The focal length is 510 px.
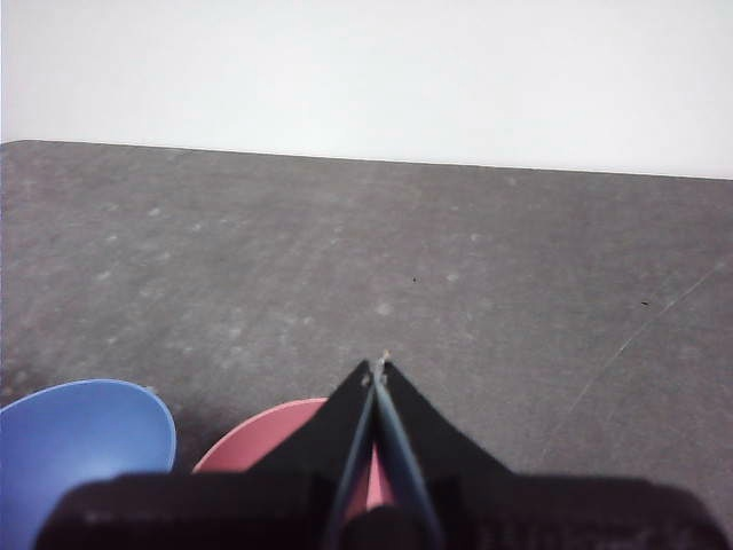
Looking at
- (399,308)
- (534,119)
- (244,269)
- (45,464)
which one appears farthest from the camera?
(534,119)

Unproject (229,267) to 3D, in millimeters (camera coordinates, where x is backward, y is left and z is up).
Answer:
(-583, 165, 7)

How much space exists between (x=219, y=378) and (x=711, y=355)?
1.401ft

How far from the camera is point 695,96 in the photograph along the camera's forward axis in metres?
0.657

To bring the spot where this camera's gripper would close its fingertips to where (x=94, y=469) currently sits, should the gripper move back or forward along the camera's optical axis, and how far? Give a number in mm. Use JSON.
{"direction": "forward", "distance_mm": 233}

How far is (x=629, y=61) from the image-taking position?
0.650m

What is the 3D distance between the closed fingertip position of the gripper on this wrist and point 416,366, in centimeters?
32.6

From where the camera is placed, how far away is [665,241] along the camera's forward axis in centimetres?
59.1

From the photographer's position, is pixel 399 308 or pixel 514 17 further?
pixel 514 17

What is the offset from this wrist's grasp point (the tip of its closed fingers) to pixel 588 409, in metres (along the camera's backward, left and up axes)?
(-0.275, -0.167, -0.082)

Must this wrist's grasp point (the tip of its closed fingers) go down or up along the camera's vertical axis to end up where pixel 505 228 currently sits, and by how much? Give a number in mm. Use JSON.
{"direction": "up", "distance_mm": 80}

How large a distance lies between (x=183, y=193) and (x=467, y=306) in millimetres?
450

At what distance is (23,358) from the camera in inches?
18.86

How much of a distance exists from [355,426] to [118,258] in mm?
594

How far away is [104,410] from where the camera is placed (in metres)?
0.362

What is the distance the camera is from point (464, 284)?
0.542 metres

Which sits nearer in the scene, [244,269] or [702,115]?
[244,269]

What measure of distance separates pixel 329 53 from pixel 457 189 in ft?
0.867

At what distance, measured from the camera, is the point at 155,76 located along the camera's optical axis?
2.648 feet

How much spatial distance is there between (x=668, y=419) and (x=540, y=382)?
0.315 ft

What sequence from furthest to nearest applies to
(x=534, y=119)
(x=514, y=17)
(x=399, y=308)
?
(x=534, y=119) → (x=514, y=17) → (x=399, y=308)

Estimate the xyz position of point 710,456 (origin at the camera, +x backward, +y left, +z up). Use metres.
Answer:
(-0.371, -0.240, -0.131)

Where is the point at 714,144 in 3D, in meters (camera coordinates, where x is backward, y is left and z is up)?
(-0.685, -0.447, 0.170)

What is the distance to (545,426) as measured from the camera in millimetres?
398

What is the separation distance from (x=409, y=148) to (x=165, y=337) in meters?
0.458

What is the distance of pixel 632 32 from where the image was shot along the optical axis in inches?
24.87
